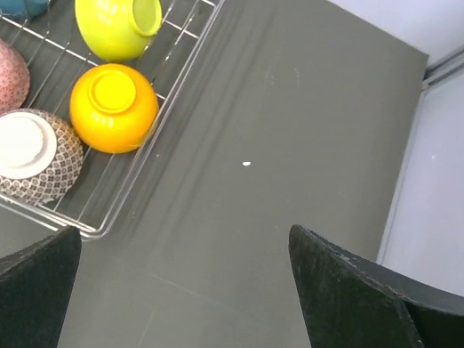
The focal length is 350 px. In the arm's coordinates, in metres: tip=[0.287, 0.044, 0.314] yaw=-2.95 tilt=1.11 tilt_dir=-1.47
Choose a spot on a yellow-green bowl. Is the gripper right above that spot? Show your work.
Yellow-green bowl: pixel (116, 4)
Spot straight below the gripper: (141, 256)
Error right in the image ≈ -0.046 m
Error up in the image ≈ 0.273 m
Image right, in the arm's axes = (cos(yaw), sin(yaw)) = (cos(-2.95), sin(-2.95)) = (-0.982, -0.190)
Image up, in the arm's axes = (-sin(yaw), cos(yaw)) = (0.190, -0.982)
Move = error right * image right + error up * image up = -0.046 * (-0.982, -0.190) + 0.273 * (0.190, -0.982) = (0.097, -0.259) m
Target = tip + move = (0.287, 0.044) + (0.097, -0.259) = (0.384, -0.215) m
Length of the move = sqrt(0.097^2 + (-0.259)^2) = 0.277 m
Lined up (within 0.02 m)? 0.277 >= 0.02, so no
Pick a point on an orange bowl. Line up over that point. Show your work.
Orange bowl: pixel (115, 107)
Spot straight below the gripper: (141, 256)
Error right in the image ≈ -0.041 m
Error up in the image ≈ 0.161 m
Image right, in the arm's axes = (cos(yaw), sin(yaw)) = (cos(-2.95), sin(-2.95)) = (-0.982, -0.190)
Image up, in the arm's axes = (-sin(yaw), cos(yaw)) = (0.190, -0.982)
Move = error right * image right + error up * image up = -0.041 * (-0.982, -0.190) + 0.161 * (0.190, -0.982) = (0.071, -0.150) m
Target = tip + move = (0.287, 0.044) + (0.071, -0.150) = (0.358, -0.106) m
Length of the move = sqrt(0.071^2 + (-0.150)^2) = 0.166 m
Lined up before moving (within 0.02 m)? 0.166 >= 0.02, so no
